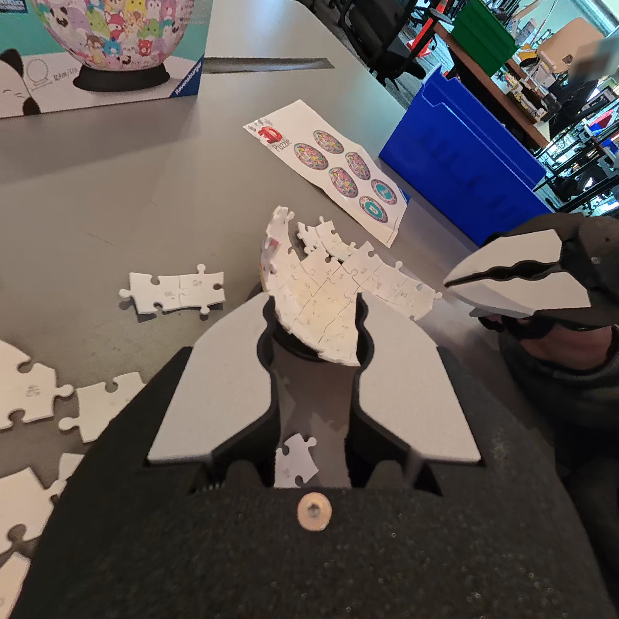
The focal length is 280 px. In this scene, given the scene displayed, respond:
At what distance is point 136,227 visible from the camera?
0.656ft

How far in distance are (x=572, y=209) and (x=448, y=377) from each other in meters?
4.372

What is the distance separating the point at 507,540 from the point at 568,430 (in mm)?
409

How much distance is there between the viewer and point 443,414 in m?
0.068

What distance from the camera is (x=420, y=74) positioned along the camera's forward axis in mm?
1852

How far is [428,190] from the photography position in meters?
0.440

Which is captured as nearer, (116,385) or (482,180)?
(116,385)

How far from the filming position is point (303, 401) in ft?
0.647

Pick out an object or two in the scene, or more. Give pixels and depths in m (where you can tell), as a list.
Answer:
- grey table (128, 198): 0.208 m
- blue bin (462, 169): 0.397 m
- instruction leaflet (331, 166): 0.357 m
- black stand (291, 343)
- partly built puzzle ball (320, 300): 0.204 m

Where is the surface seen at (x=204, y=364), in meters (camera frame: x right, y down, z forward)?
(-0.032, 0.017, 0.086)

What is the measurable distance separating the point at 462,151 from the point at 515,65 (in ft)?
8.288

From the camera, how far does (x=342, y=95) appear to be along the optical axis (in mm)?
480

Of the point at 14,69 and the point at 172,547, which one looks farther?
the point at 14,69

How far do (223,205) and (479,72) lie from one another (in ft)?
5.392

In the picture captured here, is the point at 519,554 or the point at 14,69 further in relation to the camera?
the point at 14,69

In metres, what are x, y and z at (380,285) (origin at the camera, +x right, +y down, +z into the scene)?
(0.057, -0.019, 0.220)

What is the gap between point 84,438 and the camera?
13.5 cm

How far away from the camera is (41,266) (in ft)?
0.536
